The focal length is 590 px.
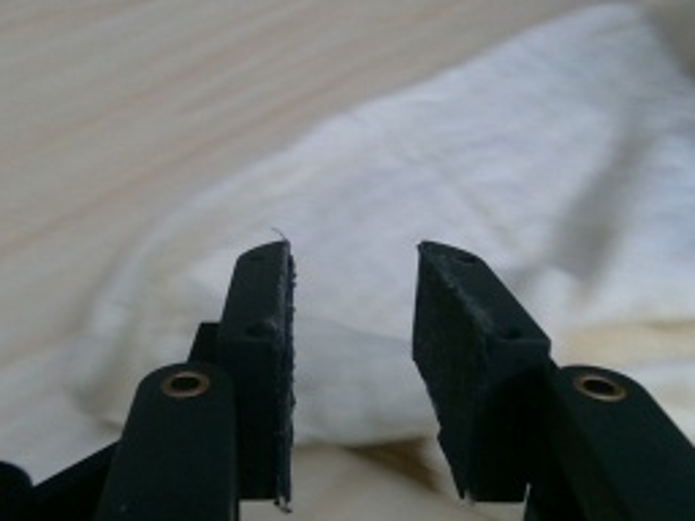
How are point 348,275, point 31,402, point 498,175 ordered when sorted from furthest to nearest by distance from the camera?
point 498,175, point 348,275, point 31,402

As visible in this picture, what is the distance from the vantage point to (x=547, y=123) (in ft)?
0.784

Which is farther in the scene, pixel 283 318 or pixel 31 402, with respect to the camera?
pixel 31 402

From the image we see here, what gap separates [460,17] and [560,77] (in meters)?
0.051

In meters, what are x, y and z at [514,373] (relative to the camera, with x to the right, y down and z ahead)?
(0.021, 0.014, 0.077)

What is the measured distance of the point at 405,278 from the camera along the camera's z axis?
194mm

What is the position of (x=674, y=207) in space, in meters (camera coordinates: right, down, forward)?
(0.100, -0.016, 0.188)

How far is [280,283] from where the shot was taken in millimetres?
90

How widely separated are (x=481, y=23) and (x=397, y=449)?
19.2cm

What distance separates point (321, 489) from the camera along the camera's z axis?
157mm

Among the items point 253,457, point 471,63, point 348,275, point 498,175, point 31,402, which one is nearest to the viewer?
point 253,457

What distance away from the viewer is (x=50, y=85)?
0.211 meters

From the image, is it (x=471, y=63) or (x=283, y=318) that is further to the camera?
(x=471, y=63)

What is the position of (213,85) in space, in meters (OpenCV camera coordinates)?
(-0.052, -0.067, 0.223)

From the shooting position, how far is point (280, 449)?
0.079 metres

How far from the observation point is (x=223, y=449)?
2.38 inches

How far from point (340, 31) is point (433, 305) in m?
0.185

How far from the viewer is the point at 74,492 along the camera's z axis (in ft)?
0.210

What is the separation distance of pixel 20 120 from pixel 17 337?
84mm

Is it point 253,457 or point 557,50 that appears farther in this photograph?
point 557,50

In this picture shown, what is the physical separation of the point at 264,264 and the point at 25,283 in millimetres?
114

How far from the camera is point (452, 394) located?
0.088 metres

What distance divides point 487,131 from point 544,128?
2.4 centimetres
